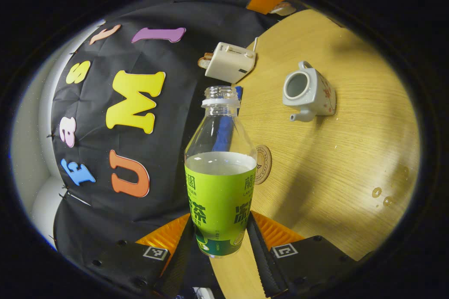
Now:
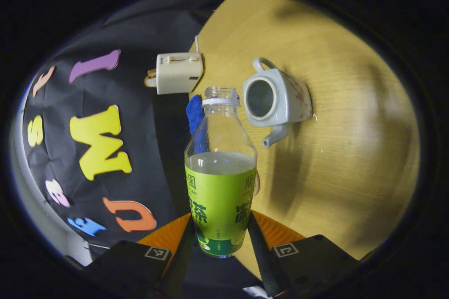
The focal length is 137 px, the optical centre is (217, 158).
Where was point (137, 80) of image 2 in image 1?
[192, 58]
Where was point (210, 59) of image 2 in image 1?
[262, 59]
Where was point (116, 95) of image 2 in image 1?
[168, 64]
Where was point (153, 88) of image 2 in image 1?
[203, 69]
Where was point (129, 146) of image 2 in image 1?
[160, 110]
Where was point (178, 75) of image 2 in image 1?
[230, 64]
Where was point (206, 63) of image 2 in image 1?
[258, 61]
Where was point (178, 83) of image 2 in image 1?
[227, 71]
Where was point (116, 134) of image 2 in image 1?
[154, 96]
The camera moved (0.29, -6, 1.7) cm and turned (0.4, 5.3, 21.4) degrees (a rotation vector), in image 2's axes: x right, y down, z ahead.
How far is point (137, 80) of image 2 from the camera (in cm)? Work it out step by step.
Same point in image 1: (192, 58)
Lens distortion: too large to triangulate
Depth ≈ 44.2 cm
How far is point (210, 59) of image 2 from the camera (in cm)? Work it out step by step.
Same point in image 1: (262, 59)
Lens distortion: too large to triangulate
Depth ≈ 30.6 cm
